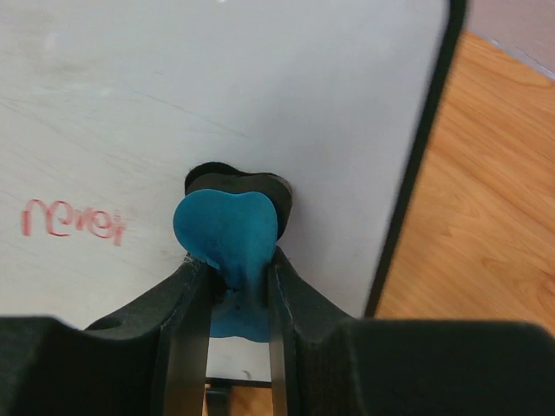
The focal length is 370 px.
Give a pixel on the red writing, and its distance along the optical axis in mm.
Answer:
(26,225), 150 mm

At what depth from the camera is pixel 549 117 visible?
1.006 ft

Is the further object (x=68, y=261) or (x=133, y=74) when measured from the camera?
(x=68, y=261)

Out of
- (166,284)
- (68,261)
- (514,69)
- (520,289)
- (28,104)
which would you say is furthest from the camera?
(514,69)

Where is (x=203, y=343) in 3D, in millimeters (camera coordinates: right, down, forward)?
(-22, 41, 111)

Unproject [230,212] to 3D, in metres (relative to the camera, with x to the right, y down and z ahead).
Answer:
(-0.014, 0.001, 0.111)

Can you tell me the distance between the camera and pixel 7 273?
16.6 centimetres

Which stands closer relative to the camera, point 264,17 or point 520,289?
point 264,17

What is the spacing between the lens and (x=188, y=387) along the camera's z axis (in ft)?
0.284

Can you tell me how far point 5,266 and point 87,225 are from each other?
5.3 centimetres

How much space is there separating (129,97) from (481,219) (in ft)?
0.832

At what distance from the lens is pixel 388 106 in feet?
0.395

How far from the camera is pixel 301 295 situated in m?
0.096

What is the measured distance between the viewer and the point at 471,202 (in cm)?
28.0

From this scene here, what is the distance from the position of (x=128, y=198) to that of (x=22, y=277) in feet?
0.248

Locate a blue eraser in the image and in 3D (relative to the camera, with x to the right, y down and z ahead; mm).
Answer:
(226,227), at (-15, 6, 112)

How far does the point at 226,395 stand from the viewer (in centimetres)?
21.5

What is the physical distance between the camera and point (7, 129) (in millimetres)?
128

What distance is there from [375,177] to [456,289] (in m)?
0.164
